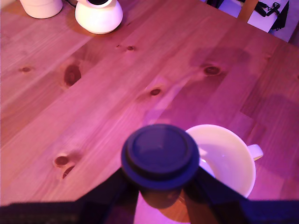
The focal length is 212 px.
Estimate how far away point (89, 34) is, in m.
0.379
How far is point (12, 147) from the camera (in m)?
0.275
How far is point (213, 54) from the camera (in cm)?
37.3
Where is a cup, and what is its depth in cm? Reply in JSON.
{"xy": [228, 159], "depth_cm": 23.1}
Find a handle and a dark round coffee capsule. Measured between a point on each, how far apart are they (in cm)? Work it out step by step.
Handle: at (254, 150), depth ~ 22.5 cm
Dark round coffee capsule: at (161, 153), depth ~ 8.3 cm
Offset in the image plane ~ 10.9 cm
Depth offset = 22.5 - 8.3 = 14.2 cm
Total distance = sqrt(offset in the image plane**2 + depth offset**2) = sqrt(10.9**2 + 14.2**2) = 17.9 cm
